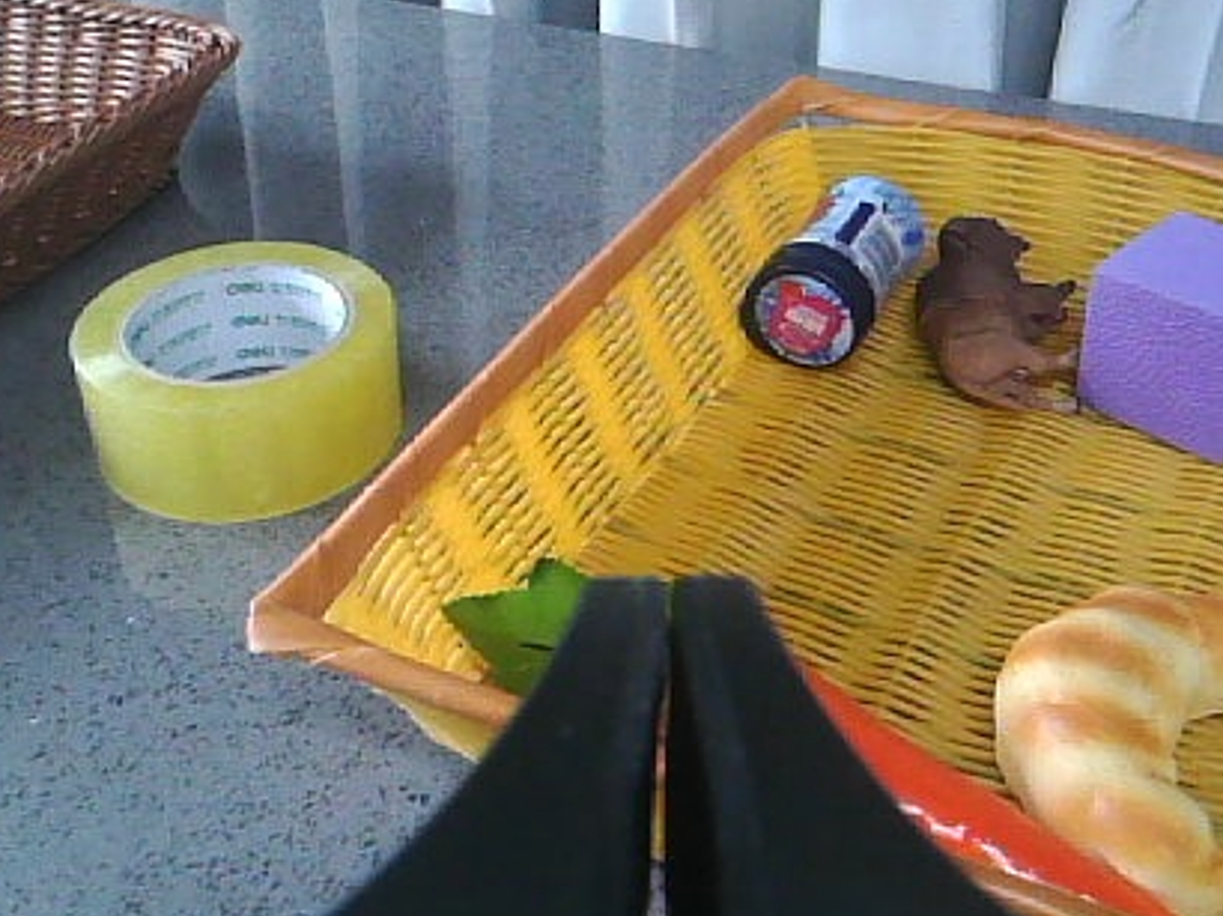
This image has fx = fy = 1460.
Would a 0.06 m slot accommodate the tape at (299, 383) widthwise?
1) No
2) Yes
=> 1
